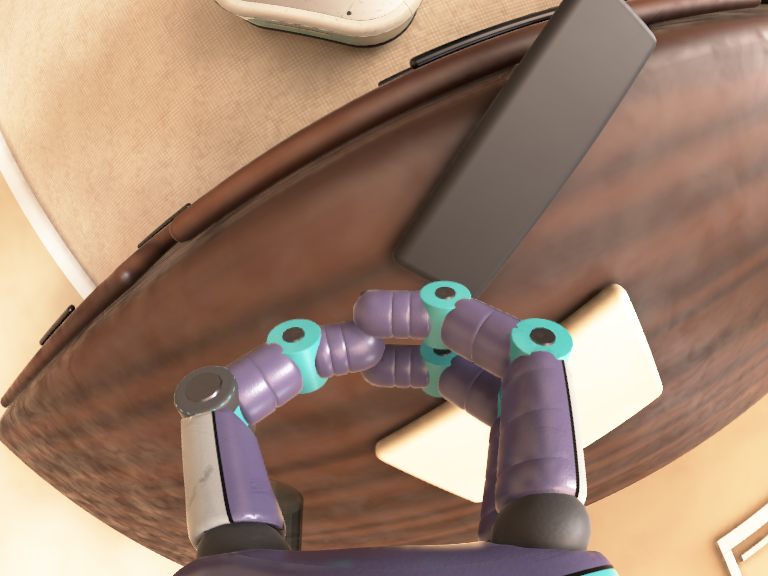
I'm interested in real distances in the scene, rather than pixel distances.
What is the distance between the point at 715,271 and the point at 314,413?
0.309 metres

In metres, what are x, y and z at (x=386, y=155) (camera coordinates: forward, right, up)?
(0.149, 0.001, 0.058)

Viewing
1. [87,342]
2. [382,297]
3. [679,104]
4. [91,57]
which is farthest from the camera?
[91,57]

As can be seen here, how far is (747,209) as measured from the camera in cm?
15.5

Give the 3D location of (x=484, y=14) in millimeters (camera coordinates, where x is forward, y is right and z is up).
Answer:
(687, 252, 685)

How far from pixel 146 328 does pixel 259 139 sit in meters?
0.796

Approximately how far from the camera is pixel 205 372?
8.1 centimetres

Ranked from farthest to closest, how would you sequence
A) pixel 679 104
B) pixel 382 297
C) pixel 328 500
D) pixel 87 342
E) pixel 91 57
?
pixel 91 57
pixel 328 500
pixel 87 342
pixel 679 104
pixel 382 297

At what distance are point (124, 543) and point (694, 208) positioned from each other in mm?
1419

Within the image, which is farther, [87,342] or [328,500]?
[328,500]

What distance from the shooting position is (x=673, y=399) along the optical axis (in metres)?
0.254

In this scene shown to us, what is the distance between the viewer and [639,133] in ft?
0.451

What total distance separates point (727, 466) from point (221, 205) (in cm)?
140.9

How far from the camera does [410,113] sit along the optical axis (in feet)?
0.572

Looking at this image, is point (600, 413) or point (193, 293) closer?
point (193, 293)

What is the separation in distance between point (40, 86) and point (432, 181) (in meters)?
1.413

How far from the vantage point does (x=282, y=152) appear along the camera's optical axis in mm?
191

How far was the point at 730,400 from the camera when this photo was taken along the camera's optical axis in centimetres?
27.8

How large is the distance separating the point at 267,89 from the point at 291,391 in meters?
0.912

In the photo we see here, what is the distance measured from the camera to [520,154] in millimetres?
135

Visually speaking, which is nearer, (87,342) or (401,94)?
(401,94)

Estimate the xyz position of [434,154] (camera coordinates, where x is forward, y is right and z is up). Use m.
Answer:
(0.147, 0.022, 0.058)

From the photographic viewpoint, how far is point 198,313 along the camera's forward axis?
18.6cm
